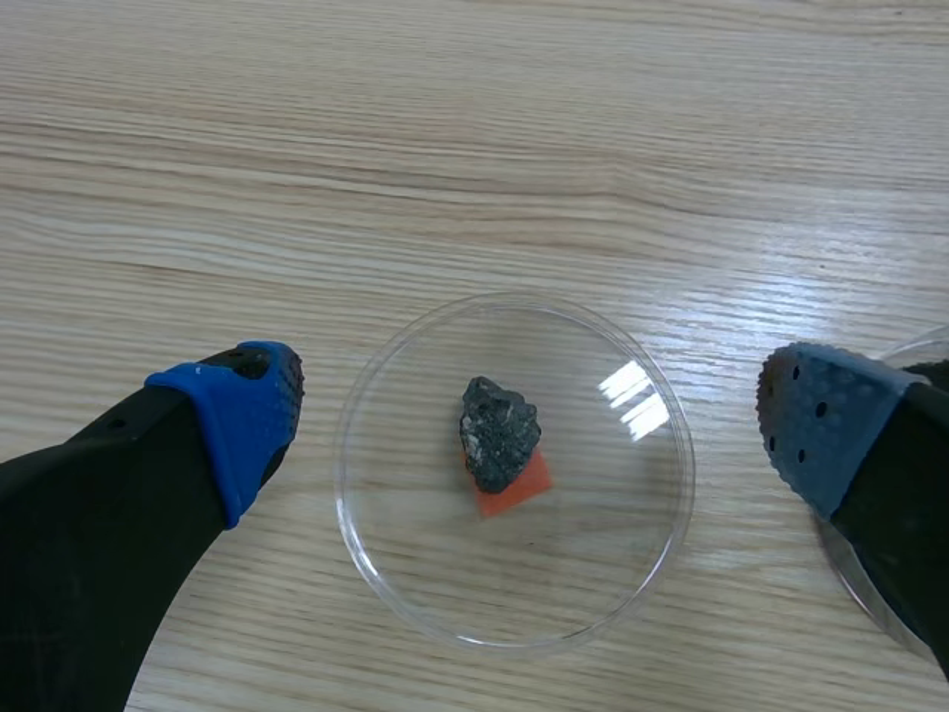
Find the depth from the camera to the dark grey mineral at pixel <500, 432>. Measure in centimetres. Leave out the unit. 15.5
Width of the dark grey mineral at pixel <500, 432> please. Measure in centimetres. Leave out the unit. 2.1
